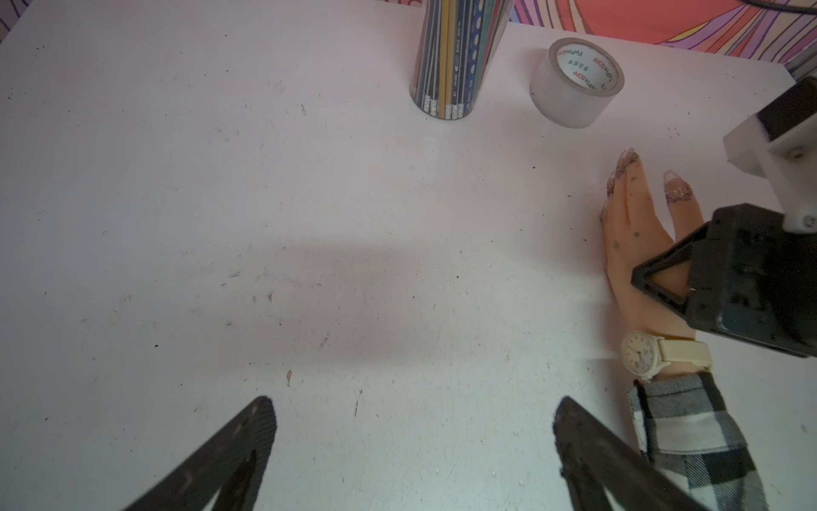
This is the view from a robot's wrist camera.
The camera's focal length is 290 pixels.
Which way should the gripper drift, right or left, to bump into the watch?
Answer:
right
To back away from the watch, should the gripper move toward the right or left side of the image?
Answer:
left
